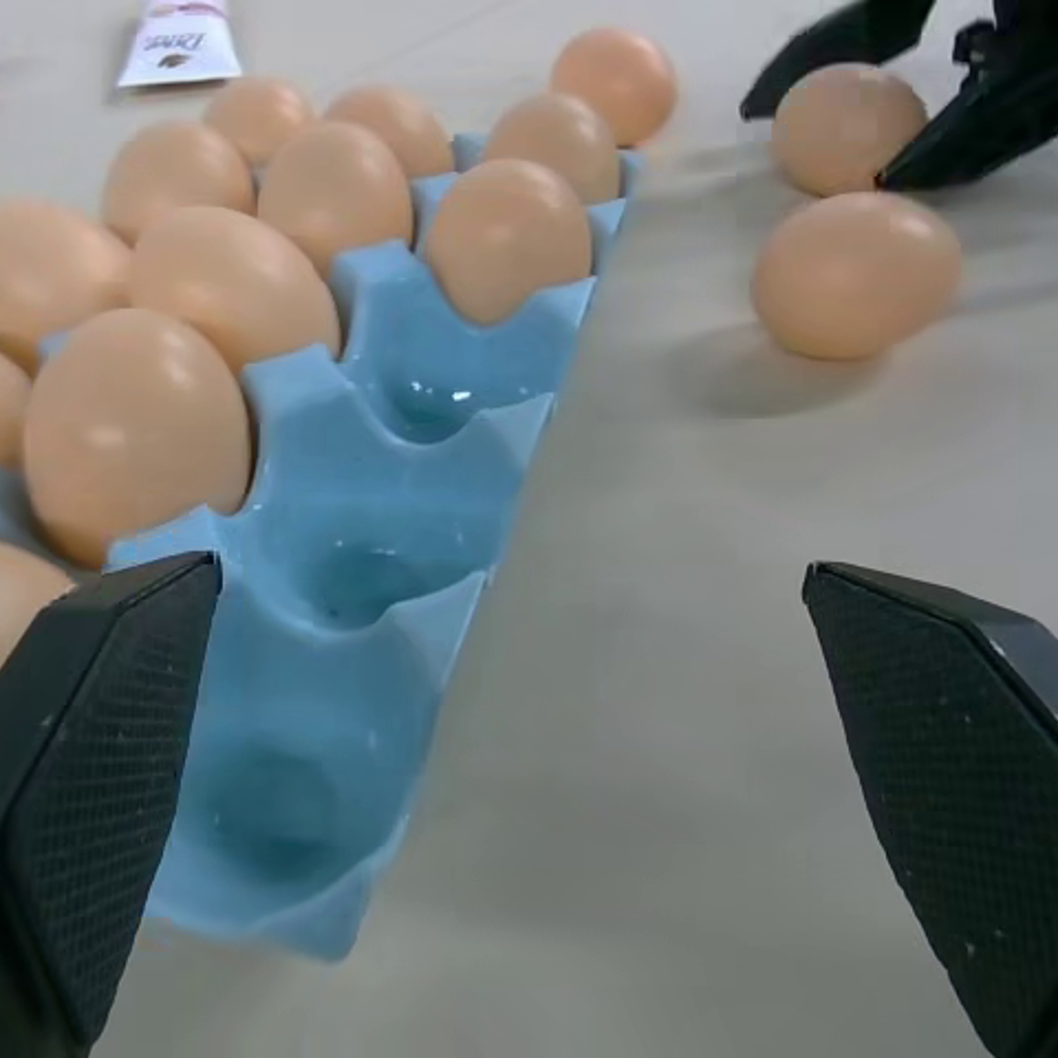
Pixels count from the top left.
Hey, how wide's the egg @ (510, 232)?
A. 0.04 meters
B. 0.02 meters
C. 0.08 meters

A

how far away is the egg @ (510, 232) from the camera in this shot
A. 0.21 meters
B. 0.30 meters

A

